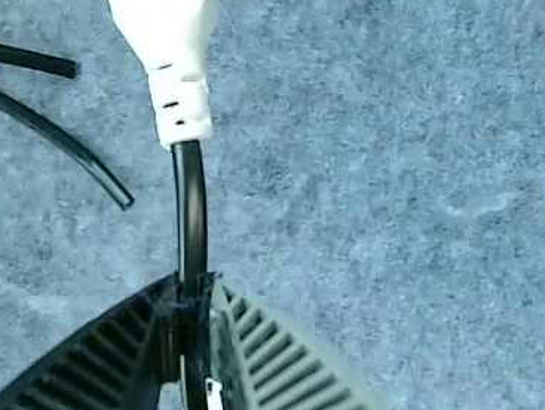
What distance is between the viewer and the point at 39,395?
91 mm

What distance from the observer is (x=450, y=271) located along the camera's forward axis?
226 millimetres

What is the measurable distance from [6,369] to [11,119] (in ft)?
0.311

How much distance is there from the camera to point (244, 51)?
0.205 meters

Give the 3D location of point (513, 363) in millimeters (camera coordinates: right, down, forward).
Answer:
(81, 54, 237)

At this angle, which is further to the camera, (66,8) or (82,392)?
(66,8)

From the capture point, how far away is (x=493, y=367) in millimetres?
238

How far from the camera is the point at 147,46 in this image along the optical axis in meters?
0.121

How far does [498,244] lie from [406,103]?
56mm

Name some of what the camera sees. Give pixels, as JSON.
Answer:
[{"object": "black cord", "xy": [192, 208]}]

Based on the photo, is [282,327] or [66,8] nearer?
[282,327]

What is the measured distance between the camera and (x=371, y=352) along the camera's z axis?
0.777 feet

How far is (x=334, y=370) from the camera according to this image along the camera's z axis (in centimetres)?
10.1

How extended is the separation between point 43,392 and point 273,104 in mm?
135

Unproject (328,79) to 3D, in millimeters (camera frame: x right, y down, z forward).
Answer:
(17, -38, 207)

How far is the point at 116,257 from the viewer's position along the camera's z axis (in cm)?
22.9

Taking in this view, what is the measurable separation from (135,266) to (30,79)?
71 millimetres
